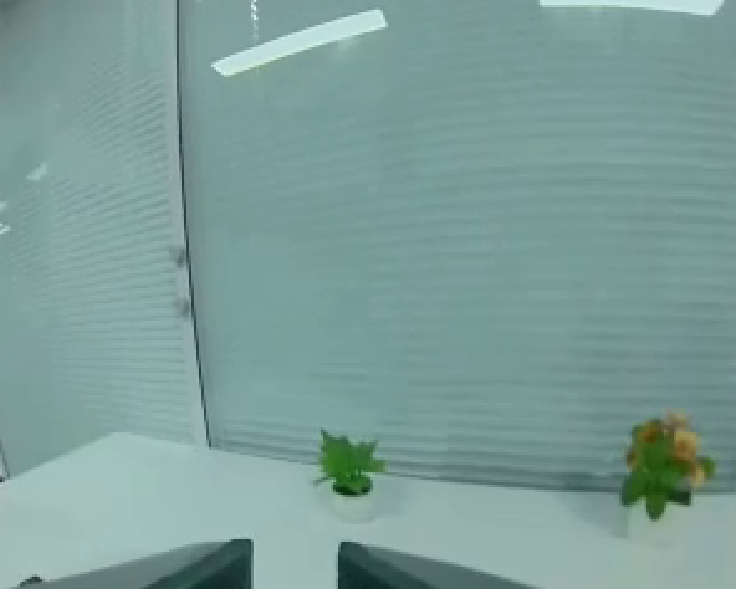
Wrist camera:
range to the spot at (309, 378) = 590 millimetres
more remote of the spot at (396, 135) and the spot at (220, 503) = The spot at (396, 135)
closer: the spot at (302, 346) or the spot at (259, 528) = The spot at (259, 528)
the spot at (284, 45) observed depth = 580 millimetres
true distance the spot at (259, 528) to the spot at (302, 346) = 288 millimetres
camera depth of the spot at (334, 505) = 413 millimetres
